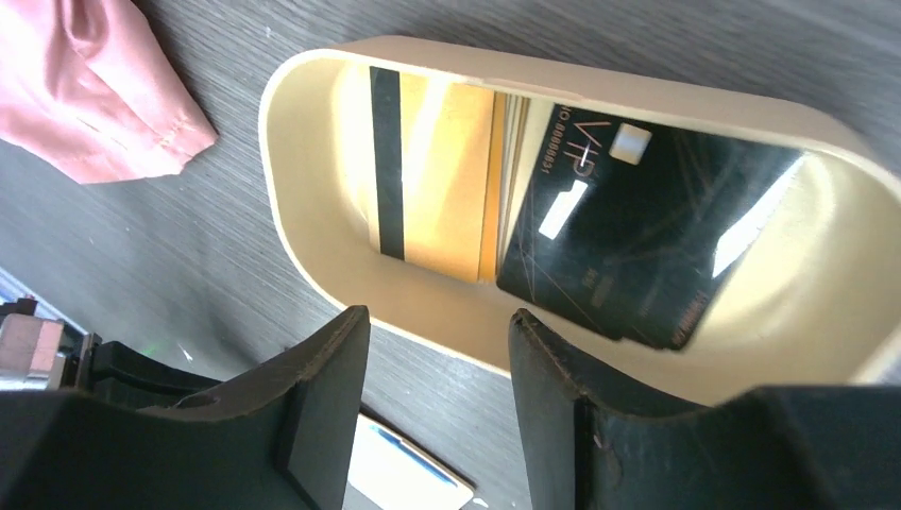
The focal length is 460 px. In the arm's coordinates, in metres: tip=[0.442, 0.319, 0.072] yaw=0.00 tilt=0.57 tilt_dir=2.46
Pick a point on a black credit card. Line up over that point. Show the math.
Black credit card: at (648, 206)
Going straight down, the gripper lands at: (486, 256)
Offset right in the image ≈ 0.054 m
Offset up in the image ≈ 0.033 m
Image right, in the arm's axes = (cos(yaw), sin(yaw)) = (cos(0.00), sin(0.00)) = (1.000, 0.000)
Image up, in the arm's axes = (-sin(yaw), cos(yaw)) = (0.000, 1.000)
Move = offset right · image right + offset up · image up = 0.054 · (1.000, 0.000) + 0.033 · (0.000, 1.000) = (0.054, 0.033) m
New position = tip + move = (0.442, 0.319) + (0.054, 0.033) = (0.496, 0.352) m
Length of the move = √(0.054² + 0.033²) = 0.063 m
Already lined up (within 0.02 m)? 0.063 ≥ 0.02, so no
